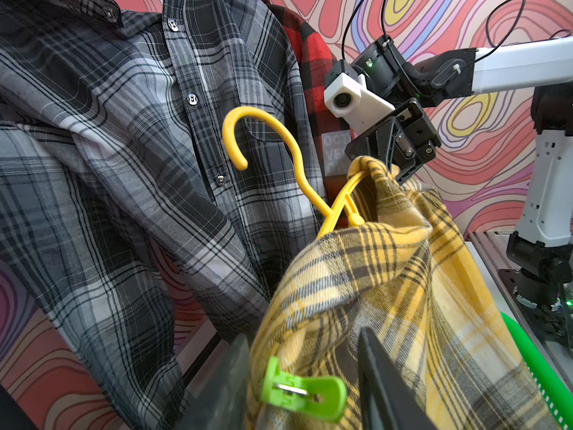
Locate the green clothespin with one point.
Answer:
(303, 391)

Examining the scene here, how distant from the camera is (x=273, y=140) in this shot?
0.31m

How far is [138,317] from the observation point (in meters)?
0.33

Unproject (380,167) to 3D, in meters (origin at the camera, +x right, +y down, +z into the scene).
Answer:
(0.081, -0.039, 0.205)

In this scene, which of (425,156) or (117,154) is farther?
(425,156)

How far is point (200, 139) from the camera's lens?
30.3 cm

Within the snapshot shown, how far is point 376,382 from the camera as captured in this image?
0.06 metres

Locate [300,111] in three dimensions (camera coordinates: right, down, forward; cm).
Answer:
(2.1, -14.2, 34.9)

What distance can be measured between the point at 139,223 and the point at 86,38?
186 mm

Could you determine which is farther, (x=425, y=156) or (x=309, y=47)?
(x=309, y=47)

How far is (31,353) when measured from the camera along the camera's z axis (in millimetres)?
377

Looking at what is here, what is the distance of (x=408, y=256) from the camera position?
149mm

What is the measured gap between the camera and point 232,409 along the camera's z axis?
0.06 meters

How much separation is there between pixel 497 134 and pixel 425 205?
2.061 ft

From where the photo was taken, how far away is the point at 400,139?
0.27 m

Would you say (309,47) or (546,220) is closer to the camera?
(309,47)

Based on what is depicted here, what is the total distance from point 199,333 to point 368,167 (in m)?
0.58

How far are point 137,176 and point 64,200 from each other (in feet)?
0.26
